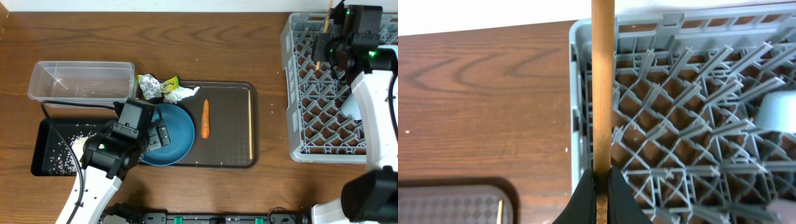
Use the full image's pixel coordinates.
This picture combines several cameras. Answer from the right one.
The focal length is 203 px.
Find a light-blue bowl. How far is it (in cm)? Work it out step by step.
Position in the image: (777, 112)
Endpoints: (775, 91), (775, 131)
Span in the image = 131 − 91 = 40 px
True span ≈ 5.7 cm
Depth = focal length × true span ÷ span in the image = 203 × 5.7 ÷ 40 = 28.9 cm
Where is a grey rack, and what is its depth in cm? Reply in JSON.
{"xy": [678, 156], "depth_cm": 31.7}
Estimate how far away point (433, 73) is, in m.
0.392
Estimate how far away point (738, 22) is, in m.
0.305
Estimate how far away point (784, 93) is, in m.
0.282
